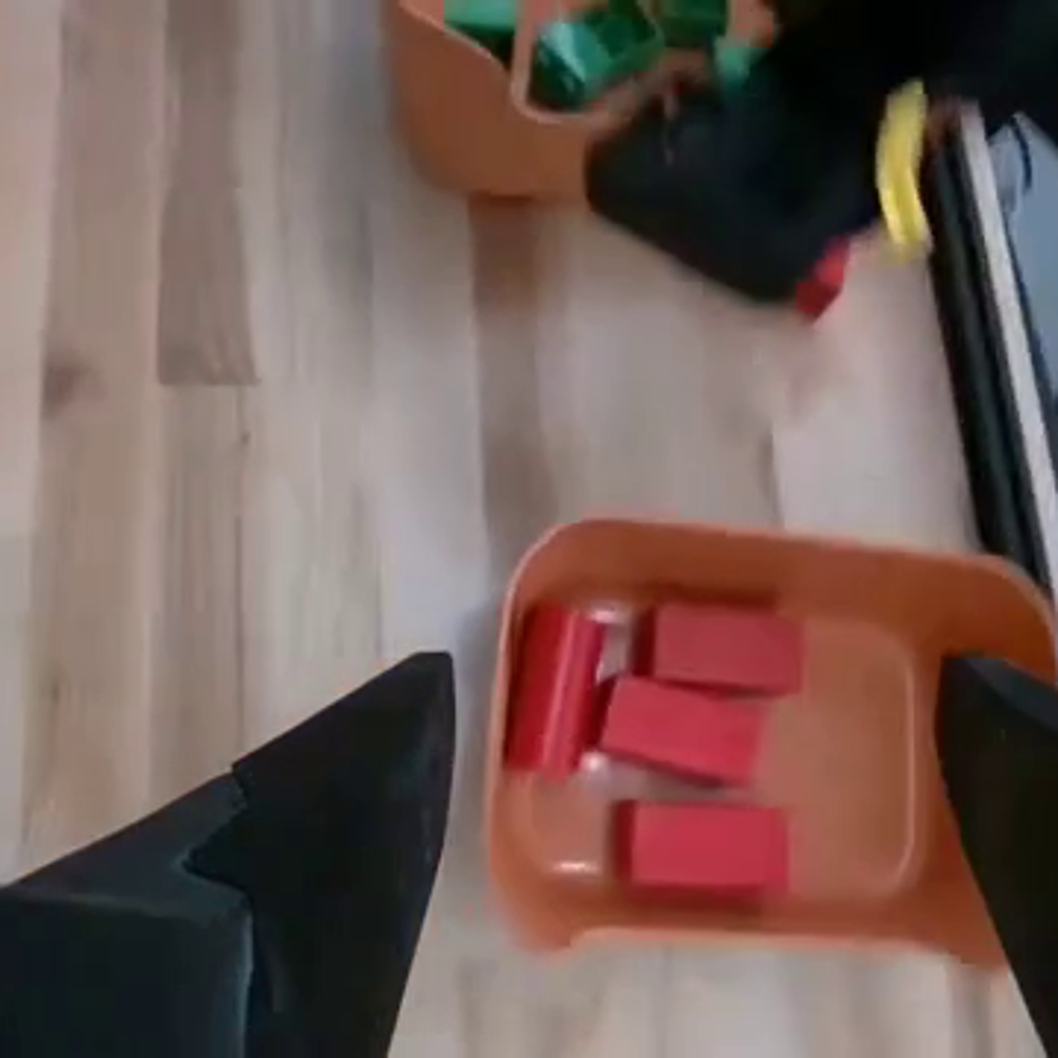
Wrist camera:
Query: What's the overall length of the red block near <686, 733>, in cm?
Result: about 6.0 cm
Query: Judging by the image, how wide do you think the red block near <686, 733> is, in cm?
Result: about 3.0 cm
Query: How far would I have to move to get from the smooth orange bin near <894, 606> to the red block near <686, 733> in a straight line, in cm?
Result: about 10.7 cm
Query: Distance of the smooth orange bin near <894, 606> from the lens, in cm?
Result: about 39.7 cm
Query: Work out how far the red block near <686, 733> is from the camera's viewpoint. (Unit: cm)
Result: about 36.3 cm
